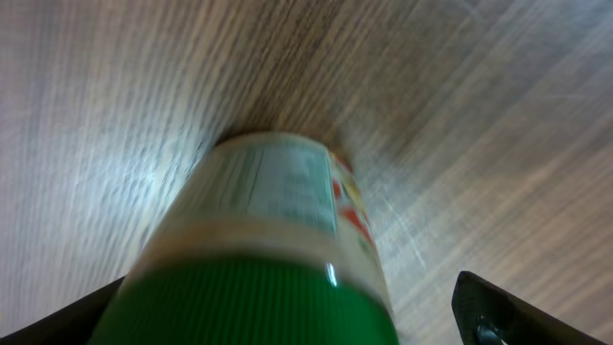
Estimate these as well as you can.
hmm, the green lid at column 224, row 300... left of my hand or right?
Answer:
That's left.
